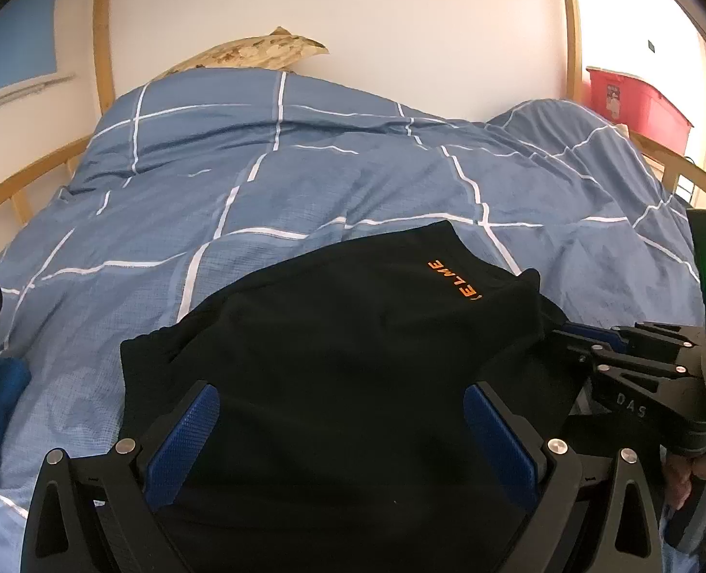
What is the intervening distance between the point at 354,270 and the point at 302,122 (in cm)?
51.2

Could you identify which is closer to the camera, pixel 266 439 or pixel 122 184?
pixel 266 439

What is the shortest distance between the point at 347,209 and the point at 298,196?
61 mm

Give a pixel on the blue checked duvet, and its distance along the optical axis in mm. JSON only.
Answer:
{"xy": [295, 173], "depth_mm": 381}

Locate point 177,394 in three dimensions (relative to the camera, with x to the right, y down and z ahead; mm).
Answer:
(-101, 62, 142)

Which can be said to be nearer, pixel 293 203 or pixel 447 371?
pixel 447 371

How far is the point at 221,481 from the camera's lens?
10.8 cm

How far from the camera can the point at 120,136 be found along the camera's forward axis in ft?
1.520

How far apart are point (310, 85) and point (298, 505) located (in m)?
0.776

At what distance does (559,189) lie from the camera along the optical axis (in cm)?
39.8

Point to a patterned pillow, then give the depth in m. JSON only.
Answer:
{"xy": [252, 52], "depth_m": 0.525}

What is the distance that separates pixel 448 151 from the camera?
1.581 ft

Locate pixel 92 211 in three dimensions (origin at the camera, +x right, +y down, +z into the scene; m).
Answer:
(-0.487, -0.150, 0.384)

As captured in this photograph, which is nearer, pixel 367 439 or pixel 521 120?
pixel 367 439

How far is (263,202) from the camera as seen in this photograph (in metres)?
0.323

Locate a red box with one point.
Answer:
(634, 101)

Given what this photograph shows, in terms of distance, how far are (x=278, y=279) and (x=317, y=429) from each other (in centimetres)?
12.7

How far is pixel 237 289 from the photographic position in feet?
0.719

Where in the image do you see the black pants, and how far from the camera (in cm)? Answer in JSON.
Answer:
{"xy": [344, 357], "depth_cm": 17.1}

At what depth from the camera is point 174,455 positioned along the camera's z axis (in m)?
0.065

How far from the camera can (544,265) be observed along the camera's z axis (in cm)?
26.0
